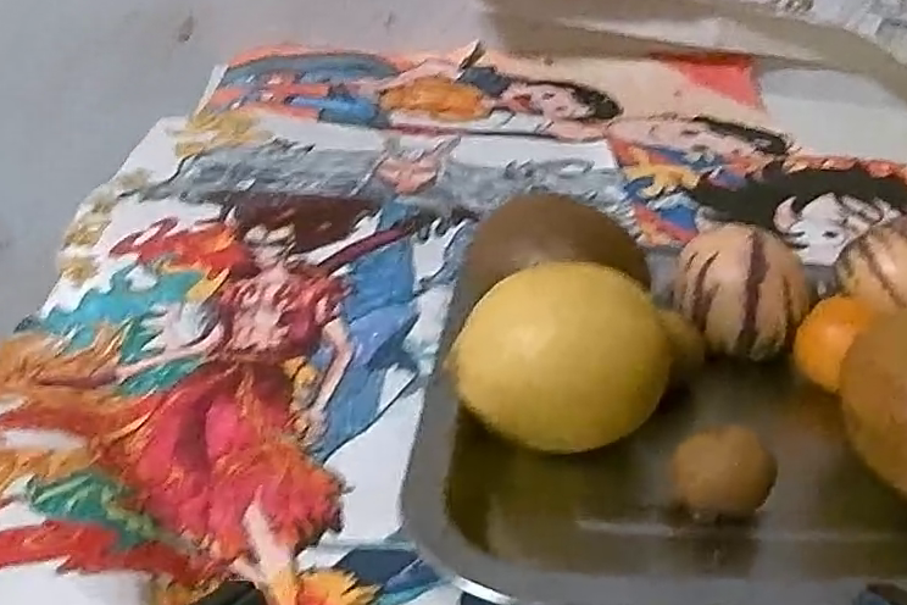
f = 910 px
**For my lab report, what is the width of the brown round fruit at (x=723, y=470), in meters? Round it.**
0.03 m

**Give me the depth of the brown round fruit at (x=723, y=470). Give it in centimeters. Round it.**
24 cm

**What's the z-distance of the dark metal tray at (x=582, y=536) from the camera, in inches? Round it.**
10 in

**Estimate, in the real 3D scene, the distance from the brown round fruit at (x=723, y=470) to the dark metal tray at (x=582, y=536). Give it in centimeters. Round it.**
4 cm

